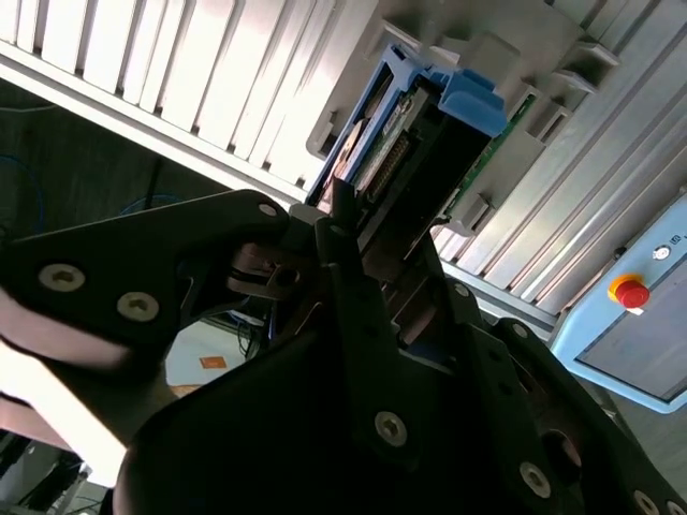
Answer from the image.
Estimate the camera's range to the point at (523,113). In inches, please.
14.9 inches
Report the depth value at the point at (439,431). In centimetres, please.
7.6 centimetres
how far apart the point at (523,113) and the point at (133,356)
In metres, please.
0.396 metres
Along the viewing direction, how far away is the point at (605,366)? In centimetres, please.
51.4 centimetres
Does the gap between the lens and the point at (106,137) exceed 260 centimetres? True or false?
False
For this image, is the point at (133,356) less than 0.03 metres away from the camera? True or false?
False
